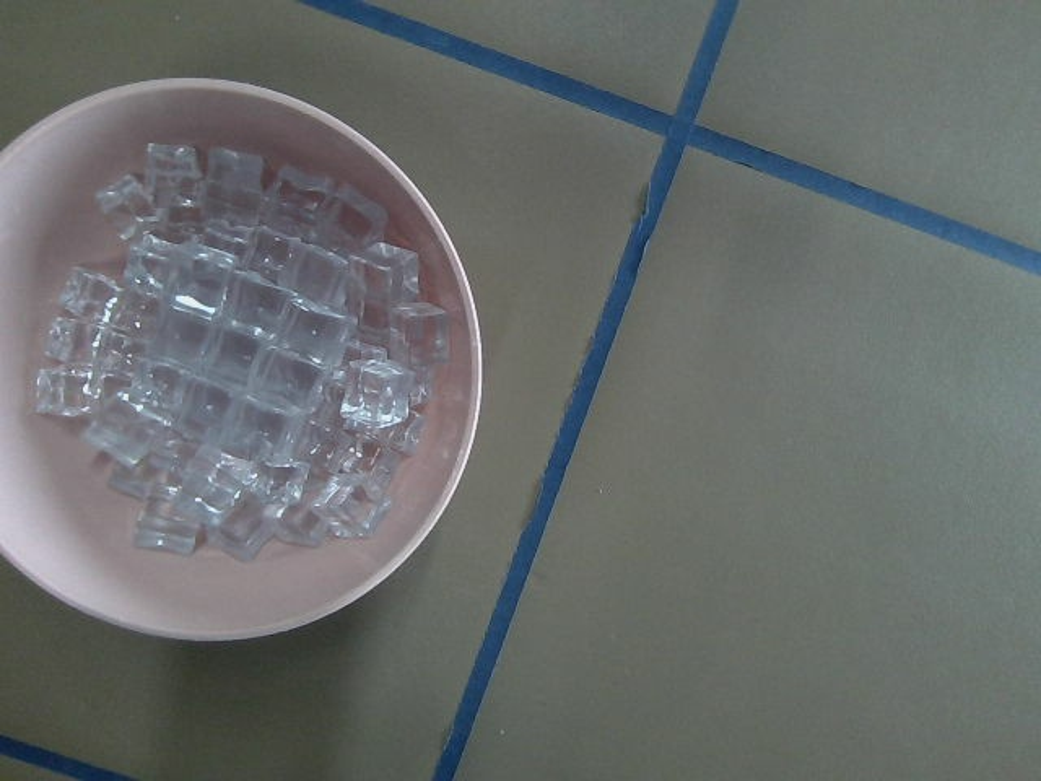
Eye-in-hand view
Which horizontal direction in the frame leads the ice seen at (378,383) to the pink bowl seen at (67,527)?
left
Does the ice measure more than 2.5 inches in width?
no
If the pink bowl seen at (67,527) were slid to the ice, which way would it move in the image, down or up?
up
